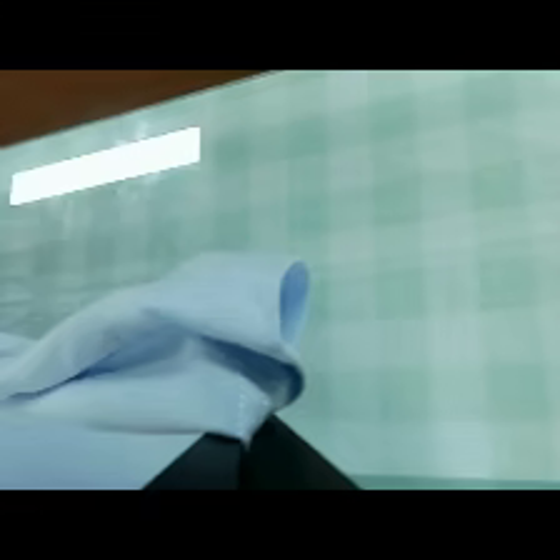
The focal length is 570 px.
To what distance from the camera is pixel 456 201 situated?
1.522ft

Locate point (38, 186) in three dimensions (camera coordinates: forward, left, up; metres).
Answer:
(0.674, 0.240, 0.147)

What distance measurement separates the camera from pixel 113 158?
24.93 inches

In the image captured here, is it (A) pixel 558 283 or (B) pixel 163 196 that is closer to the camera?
(A) pixel 558 283

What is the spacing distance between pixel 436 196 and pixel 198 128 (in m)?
0.26

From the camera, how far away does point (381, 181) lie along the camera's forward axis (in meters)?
0.49

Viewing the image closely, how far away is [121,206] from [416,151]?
0.30 m

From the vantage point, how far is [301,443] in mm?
160

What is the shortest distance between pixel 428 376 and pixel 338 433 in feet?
0.27

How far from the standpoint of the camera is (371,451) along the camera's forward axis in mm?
443

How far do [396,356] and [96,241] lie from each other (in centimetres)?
34.2

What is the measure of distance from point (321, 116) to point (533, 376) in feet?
0.96

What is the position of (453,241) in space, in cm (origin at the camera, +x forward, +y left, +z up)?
(45.7, -16.8, 5.6)

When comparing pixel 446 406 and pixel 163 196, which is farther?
pixel 163 196

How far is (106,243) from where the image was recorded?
609 mm

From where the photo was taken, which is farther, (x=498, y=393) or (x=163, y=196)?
(x=163, y=196)

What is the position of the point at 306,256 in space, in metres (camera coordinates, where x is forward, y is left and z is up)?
(0.508, -0.056, 0.049)

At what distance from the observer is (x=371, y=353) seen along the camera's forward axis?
46.2 centimetres

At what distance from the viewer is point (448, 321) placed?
443 millimetres

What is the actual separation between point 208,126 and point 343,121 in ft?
0.47

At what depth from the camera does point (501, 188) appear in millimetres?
451
